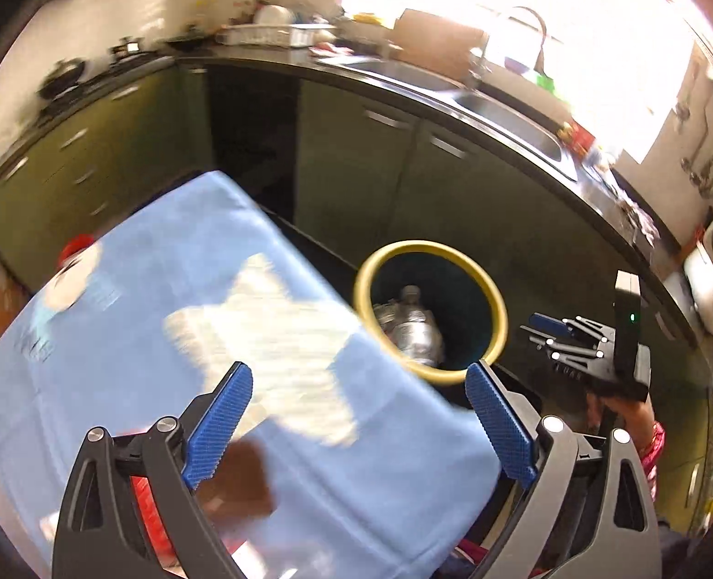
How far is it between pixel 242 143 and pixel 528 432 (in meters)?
1.289

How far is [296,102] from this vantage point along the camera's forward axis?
0.739 metres

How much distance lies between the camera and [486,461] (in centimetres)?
23.4

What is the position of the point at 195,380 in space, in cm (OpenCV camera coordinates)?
(-15.8, 8.9, 23.5)

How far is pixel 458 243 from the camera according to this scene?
30.29 inches

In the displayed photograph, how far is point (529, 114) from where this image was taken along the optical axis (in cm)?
75.7

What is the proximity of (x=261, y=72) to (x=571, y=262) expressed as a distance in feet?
3.610

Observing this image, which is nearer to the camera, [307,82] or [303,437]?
[303,437]

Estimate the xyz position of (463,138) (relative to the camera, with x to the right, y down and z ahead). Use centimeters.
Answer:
(24.8, -34.8, 55.3)

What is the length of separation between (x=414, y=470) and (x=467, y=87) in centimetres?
108.0

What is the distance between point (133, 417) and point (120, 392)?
0.032 m

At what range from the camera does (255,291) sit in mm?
301

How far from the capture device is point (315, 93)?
681mm

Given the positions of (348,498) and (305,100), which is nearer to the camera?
(348,498)

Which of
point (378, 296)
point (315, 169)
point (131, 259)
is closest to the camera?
point (131, 259)

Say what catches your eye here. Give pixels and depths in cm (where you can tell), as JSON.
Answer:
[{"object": "sink", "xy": [496, 108], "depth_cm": 73.7}, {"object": "clear plastic bottle", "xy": [416, 330]}, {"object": "blue tablecloth", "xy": [152, 309], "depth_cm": 26.3}]

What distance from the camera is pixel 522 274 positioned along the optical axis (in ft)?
2.273

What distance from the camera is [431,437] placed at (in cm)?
24.4
